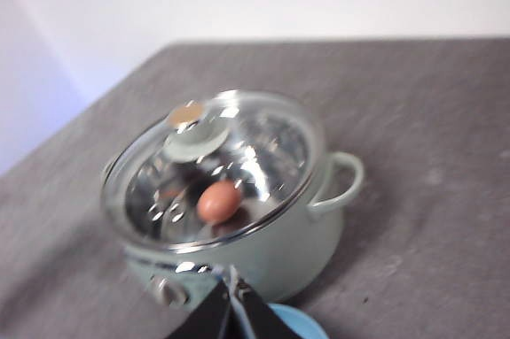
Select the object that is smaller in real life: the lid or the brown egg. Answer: the brown egg
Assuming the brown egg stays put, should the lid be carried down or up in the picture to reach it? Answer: down
